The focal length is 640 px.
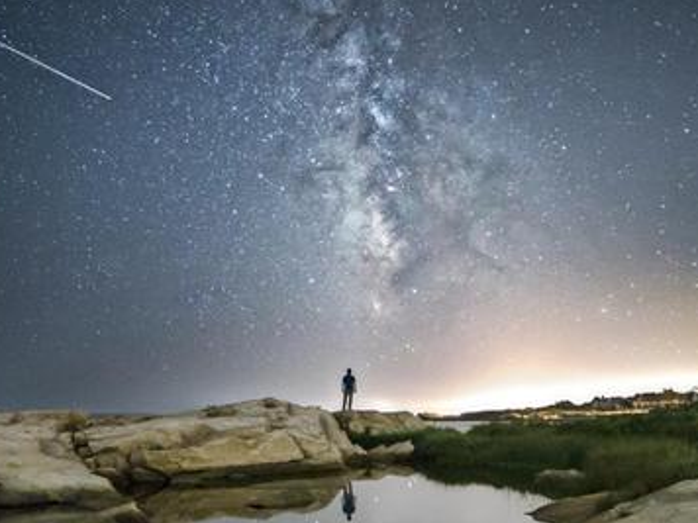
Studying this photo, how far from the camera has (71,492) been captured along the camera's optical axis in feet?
60.5

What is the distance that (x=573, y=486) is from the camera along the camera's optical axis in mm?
20470

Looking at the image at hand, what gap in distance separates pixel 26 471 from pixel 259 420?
12.3 metres

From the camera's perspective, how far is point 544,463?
87.5 ft

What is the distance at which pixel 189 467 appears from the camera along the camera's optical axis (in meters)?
24.3

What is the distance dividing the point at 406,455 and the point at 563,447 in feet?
27.2

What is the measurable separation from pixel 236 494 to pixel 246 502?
1.87m

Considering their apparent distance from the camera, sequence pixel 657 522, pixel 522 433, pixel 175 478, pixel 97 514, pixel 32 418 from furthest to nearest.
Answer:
pixel 522 433, pixel 32 418, pixel 175 478, pixel 97 514, pixel 657 522

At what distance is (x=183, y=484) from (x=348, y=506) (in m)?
8.15

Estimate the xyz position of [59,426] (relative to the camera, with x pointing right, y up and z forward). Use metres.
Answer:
(-12.53, -7.20, 27.49)

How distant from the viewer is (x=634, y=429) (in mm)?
28804

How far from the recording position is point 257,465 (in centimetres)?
2564

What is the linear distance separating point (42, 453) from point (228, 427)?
8130 mm

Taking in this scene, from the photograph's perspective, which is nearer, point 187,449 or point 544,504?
point 544,504

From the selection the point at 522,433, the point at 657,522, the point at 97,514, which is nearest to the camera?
the point at 657,522

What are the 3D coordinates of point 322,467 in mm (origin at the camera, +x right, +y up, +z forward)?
(-1141, -8900, 27148)

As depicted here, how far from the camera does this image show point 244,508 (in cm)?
1784

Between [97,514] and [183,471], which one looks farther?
[183,471]

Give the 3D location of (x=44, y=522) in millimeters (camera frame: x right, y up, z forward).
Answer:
(-7527, -6473, 15587)

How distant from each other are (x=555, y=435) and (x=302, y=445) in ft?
42.0

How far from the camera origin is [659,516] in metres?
10.4

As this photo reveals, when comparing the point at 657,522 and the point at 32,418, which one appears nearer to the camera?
the point at 657,522

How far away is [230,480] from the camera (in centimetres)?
2433
